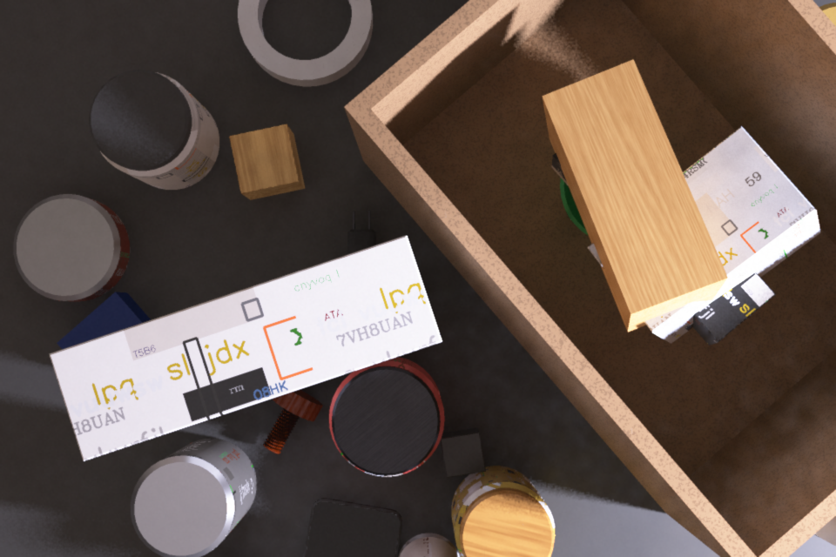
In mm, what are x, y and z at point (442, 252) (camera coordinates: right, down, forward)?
(20, -21, 832)

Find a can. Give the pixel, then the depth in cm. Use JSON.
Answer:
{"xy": [193, 498], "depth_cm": 72.1}

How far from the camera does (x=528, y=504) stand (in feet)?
2.378

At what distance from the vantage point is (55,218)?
0.803 m

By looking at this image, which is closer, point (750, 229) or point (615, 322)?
point (750, 229)

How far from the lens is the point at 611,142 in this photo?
63.4 centimetres

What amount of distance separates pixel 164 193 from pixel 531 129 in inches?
12.09

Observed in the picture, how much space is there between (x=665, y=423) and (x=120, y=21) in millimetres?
557

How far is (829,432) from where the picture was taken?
27.28 inches

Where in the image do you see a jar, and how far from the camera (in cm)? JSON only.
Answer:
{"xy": [501, 516], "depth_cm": 72.4}

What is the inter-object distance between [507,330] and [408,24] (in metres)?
0.265

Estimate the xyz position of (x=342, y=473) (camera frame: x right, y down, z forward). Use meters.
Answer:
(-0.061, 0.159, 0.831)

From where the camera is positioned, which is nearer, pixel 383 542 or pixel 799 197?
pixel 799 197

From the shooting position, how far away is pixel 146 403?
503mm

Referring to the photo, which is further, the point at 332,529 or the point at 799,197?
the point at 332,529

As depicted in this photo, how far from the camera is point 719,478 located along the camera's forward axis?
77.3cm

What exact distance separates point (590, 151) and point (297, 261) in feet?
0.972

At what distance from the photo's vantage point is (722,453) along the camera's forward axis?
816mm

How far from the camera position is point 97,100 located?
73.4 cm
